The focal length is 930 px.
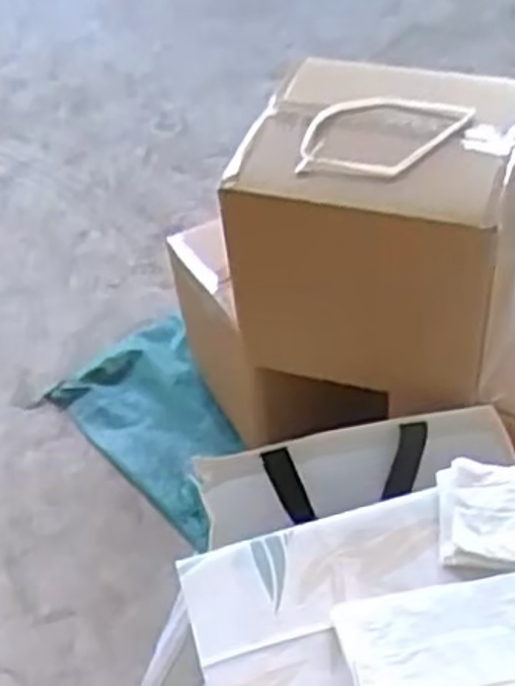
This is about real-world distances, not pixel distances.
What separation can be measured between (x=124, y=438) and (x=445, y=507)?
0.860 meters

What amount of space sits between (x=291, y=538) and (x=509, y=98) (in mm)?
575

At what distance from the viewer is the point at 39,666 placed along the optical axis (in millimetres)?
1176

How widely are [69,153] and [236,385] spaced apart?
39.50 inches

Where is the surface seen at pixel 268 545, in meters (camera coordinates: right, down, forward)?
(0.008, 0.145, 0.657)

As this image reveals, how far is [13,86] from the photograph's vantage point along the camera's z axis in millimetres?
2146

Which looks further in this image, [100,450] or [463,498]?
[100,450]

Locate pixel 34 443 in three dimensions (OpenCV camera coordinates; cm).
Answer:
(-34.5, 15.7, 145.2)

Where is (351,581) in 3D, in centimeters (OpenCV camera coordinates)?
(6.6, 16.5, 63.3)

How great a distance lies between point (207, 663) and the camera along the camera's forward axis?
597 millimetres

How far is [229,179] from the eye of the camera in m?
0.995

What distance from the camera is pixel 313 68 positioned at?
1.104 m

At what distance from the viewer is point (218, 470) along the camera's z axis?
3.487 feet

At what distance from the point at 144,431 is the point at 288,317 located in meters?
0.432

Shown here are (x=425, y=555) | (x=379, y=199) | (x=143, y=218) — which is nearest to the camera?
(x=425, y=555)

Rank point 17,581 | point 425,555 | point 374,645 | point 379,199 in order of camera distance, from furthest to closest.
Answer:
point 17,581, point 379,199, point 425,555, point 374,645

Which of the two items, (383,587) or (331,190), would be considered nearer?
(383,587)

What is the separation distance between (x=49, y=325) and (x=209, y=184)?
17.91 inches

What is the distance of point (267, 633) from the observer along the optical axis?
60.7cm

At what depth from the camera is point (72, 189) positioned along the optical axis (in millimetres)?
1895

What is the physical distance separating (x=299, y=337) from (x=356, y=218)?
0.209m

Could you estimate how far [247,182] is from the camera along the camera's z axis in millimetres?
966

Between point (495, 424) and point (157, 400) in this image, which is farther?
point (157, 400)
